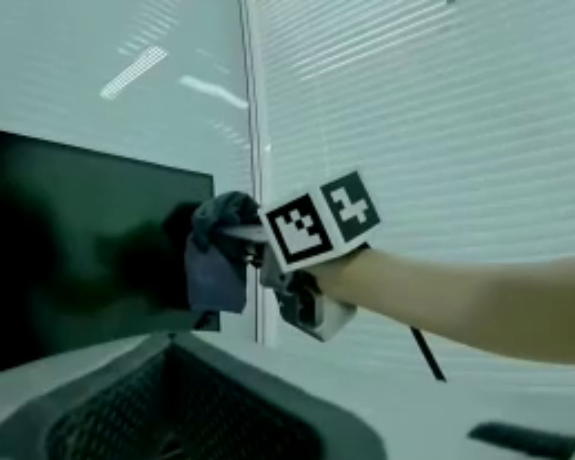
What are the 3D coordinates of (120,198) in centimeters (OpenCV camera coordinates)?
(-17.5, -3.0, 32.7)

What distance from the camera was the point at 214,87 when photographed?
733 mm

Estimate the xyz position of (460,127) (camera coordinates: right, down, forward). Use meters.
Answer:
(0.319, -0.169, 0.601)

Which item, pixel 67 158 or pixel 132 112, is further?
pixel 132 112

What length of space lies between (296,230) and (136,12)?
593 mm

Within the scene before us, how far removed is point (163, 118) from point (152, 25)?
21.8cm

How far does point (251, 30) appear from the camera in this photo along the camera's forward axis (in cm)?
84.7

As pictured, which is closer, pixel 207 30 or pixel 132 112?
pixel 132 112

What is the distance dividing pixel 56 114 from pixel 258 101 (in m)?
0.532

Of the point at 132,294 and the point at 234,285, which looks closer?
the point at 132,294

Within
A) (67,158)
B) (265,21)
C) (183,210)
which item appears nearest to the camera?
(67,158)

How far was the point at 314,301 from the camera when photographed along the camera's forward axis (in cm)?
35.8

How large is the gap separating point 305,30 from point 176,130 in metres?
0.428

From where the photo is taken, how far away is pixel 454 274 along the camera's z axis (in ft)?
0.947

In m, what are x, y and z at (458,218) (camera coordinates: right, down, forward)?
(0.300, -0.013, 0.607)

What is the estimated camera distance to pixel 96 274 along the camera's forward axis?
0.297 metres

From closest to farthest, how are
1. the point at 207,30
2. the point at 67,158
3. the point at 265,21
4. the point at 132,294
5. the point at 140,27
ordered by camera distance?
the point at 67,158
the point at 132,294
the point at 140,27
the point at 207,30
the point at 265,21

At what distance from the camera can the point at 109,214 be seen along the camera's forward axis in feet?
1.029

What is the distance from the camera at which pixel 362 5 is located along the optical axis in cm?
68.5

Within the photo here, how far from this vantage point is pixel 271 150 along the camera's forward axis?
2.692 feet

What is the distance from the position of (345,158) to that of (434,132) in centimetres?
18.2

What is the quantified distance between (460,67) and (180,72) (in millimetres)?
559

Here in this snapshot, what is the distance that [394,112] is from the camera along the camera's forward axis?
2.185ft
